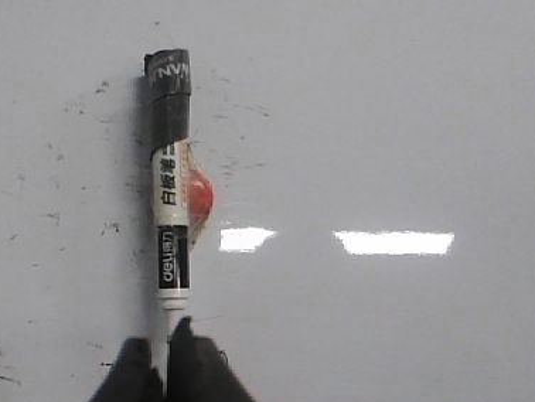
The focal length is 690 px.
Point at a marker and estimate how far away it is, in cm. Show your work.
Position in the image: (166, 65)
Endpoints: (166, 50), (181, 315)
Size in pixels = sqrt((181 - 166)**2 + (315 - 50)**2) = 265 px
Real size ~ 12.0 cm
Depth = focal length * real size / size in pixels = 690 * 12.0 / 265 = 31.2 cm
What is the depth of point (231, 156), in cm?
33.5
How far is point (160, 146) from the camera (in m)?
0.303
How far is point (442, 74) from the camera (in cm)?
33.7
